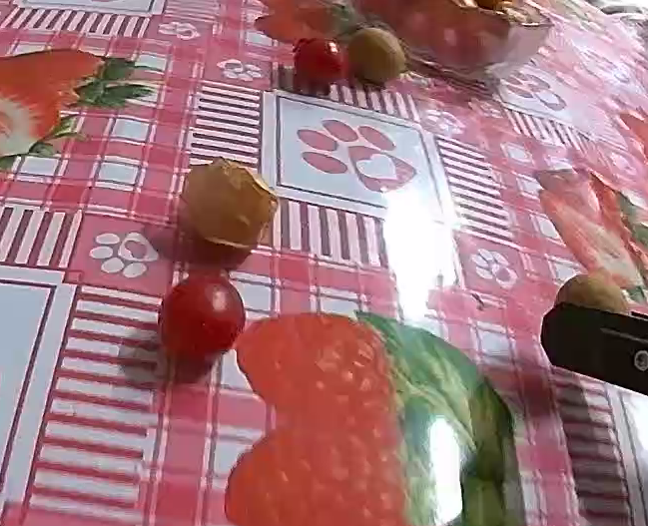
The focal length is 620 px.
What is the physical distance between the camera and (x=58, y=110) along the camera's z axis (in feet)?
0.702

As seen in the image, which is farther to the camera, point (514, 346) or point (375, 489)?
point (514, 346)

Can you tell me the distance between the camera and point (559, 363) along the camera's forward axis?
173 millimetres

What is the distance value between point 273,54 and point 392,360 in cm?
17.0

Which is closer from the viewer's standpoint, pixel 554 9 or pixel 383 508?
pixel 383 508

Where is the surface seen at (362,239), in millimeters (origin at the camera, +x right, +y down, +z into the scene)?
(13, -8, 209)

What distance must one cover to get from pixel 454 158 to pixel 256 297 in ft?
0.430

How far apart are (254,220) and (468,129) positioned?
6.18 inches

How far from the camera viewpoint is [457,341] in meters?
0.191

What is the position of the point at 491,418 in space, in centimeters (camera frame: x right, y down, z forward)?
(5.1, 4.3, 17.5)

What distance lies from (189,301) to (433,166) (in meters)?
0.144

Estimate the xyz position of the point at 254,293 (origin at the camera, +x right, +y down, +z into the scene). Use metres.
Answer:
(-0.020, 0.009, 0.178)

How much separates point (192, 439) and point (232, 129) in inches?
5.14

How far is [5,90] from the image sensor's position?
21.5 centimetres

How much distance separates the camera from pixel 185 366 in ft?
0.505

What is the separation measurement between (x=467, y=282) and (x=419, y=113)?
10.5 centimetres

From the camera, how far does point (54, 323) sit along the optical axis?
151 mm

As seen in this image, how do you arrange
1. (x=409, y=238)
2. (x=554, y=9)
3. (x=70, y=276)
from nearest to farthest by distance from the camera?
(x=70, y=276)
(x=409, y=238)
(x=554, y=9)

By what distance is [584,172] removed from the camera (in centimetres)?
30.6

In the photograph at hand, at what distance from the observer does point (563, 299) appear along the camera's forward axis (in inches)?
7.22

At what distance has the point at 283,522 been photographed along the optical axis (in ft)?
0.439

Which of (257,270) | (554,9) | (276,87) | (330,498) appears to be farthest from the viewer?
(554,9)

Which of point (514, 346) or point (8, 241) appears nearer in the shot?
point (8, 241)
